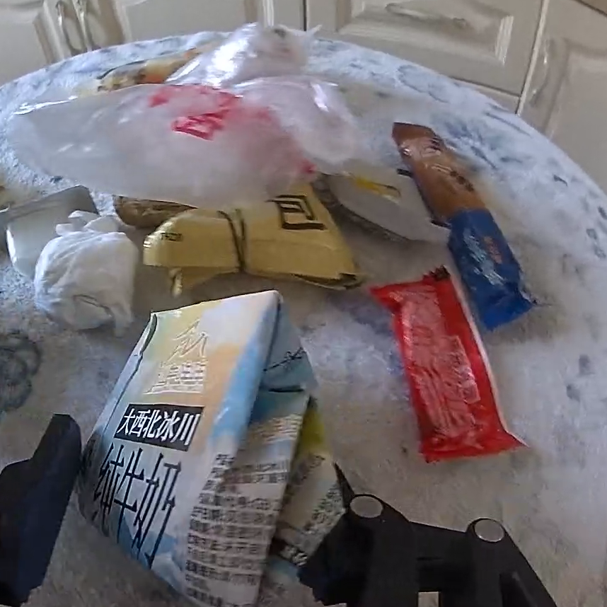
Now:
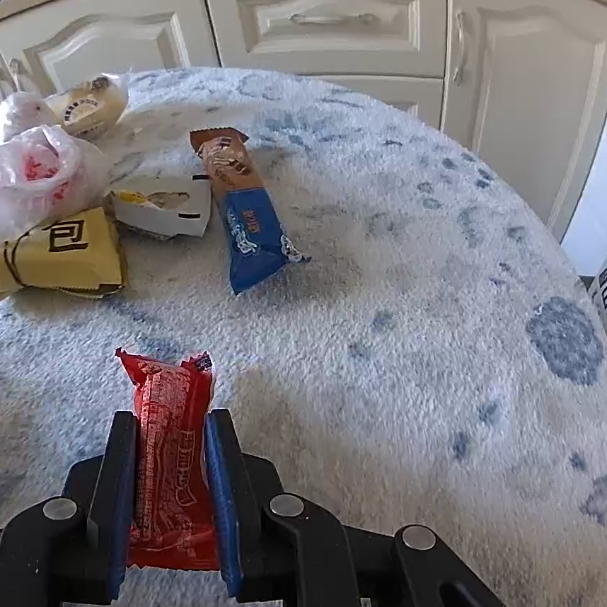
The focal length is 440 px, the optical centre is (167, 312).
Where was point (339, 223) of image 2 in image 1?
[539, 257]
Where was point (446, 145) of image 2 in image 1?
[596, 192]
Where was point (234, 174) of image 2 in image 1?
[459, 188]
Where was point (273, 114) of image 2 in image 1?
[448, 118]
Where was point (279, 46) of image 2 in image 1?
[371, 31]
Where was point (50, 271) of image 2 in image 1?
[287, 252]
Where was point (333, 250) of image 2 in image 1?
[540, 285]
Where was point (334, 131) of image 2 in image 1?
[509, 153]
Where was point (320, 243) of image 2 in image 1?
[530, 275]
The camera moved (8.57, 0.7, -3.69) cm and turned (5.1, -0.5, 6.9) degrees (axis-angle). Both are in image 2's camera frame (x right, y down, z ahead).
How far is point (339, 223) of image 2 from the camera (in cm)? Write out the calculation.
Same point in image 1: (539, 257)
Lens distortion: too large to triangulate
Depth ≈ 17.5 cm
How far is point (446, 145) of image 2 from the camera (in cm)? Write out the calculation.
Same point in image 1: (596, 192)
Lens distortion: too large to triangulate
Depth ≈ 19.2 cm
